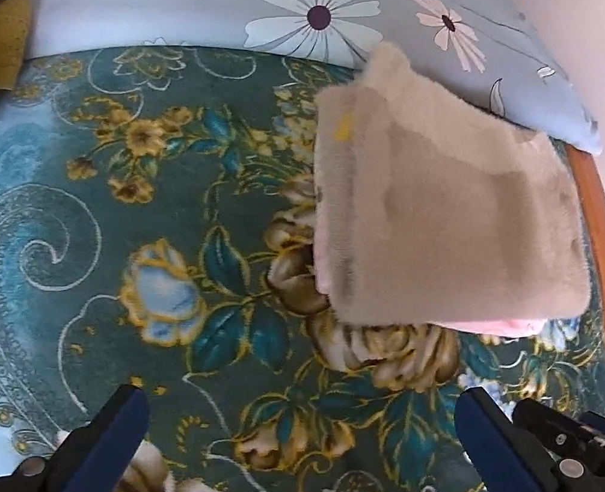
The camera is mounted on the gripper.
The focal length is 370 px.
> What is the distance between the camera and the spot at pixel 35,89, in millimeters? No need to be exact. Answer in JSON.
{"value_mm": 289}
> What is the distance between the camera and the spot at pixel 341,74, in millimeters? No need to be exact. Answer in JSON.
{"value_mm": 444}
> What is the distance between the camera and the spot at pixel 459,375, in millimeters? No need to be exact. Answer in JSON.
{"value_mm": 380}
